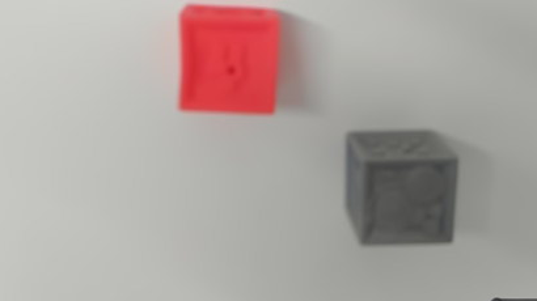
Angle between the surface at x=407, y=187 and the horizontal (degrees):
5 deg
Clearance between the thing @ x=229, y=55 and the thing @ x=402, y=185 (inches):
2.2 inches
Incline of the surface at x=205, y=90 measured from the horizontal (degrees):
11 deg
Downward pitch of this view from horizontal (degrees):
73 deg
